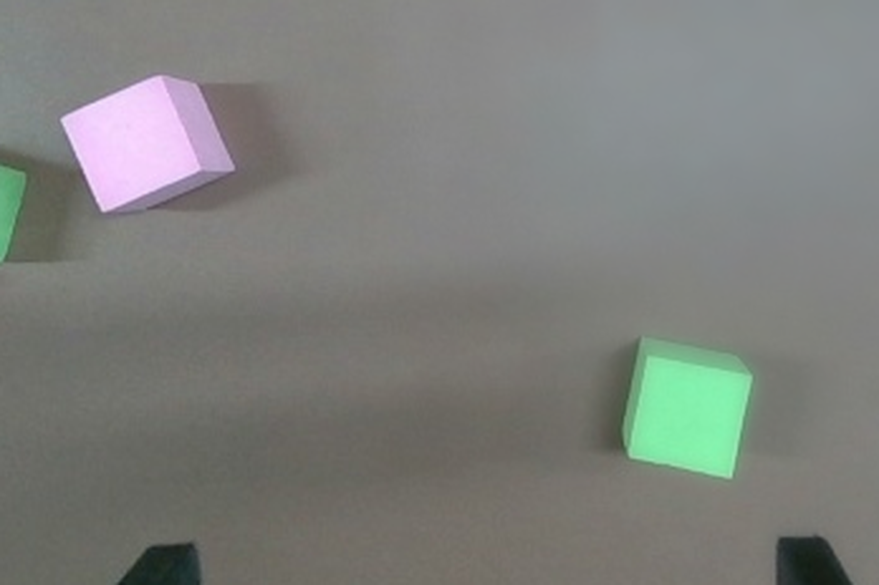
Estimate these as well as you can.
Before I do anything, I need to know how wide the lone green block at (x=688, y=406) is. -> 0.066 meters
